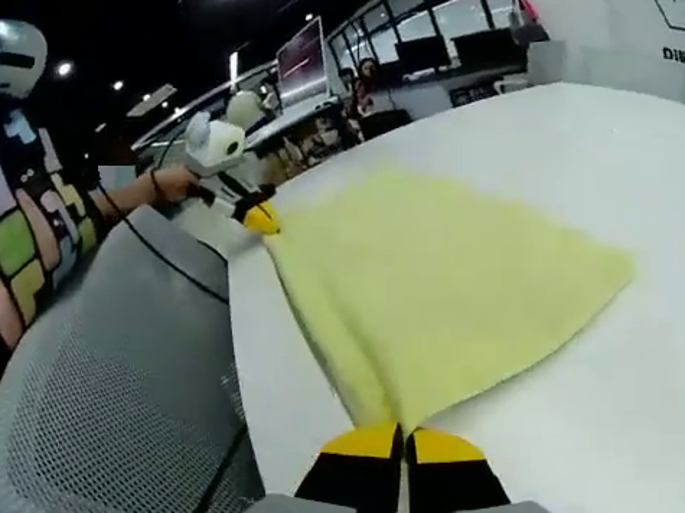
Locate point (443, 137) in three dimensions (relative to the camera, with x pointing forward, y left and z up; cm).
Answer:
(52.7, -18.2, 23.2)

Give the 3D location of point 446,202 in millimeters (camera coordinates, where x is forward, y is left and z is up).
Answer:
(308, -109, 59)

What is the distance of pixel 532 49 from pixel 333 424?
8.411 feet

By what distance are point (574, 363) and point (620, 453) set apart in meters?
0.058

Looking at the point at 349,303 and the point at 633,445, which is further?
the point at 349,303

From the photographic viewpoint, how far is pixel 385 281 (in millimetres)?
234

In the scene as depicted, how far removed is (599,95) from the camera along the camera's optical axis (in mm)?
543

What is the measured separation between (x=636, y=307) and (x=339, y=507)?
19.7cm

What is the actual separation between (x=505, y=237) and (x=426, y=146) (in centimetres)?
35.0

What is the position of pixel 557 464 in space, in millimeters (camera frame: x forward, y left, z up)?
(85, -92, -92)

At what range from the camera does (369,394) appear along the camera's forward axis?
0.525 feet

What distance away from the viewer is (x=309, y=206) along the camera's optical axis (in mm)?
467

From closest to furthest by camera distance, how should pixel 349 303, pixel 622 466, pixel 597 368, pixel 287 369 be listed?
pixel 622 466 → pixel 597 368 → pixel 287 369 → pixel 349 303

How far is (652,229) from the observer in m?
0.154

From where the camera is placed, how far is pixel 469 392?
0.422 ft

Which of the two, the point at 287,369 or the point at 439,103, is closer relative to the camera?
the point at 287,369

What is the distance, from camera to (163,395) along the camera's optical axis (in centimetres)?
18.7

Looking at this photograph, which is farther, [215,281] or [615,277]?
[215,281]

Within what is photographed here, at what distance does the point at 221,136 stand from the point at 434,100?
2054mm

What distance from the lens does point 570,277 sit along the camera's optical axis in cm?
15.7

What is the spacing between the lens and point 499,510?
0.042 m

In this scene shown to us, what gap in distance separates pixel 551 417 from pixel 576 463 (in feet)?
0.093

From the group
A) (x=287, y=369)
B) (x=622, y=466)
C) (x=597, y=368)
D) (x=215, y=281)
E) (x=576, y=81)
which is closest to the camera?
(x=622, y=466)
